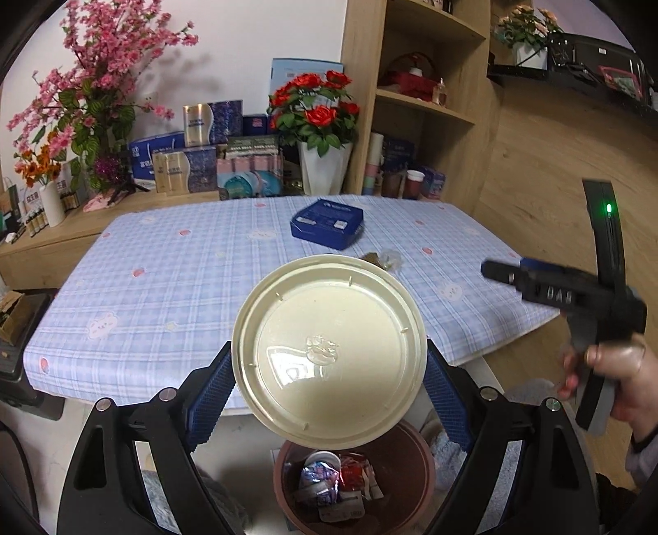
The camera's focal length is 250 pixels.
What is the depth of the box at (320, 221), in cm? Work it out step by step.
True size ≈ 14.5 cm
Opposite edges: (295, 215), (361, 232)
Size in pixels = √((361 - 295)² + (232 - 215)²) = 68 px
Depth = focal length · true size / size in pixels = 250 · 14.5 / 68 = 53.3 cm
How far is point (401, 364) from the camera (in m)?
0.11
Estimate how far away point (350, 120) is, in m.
0.65
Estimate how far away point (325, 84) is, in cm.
66.5
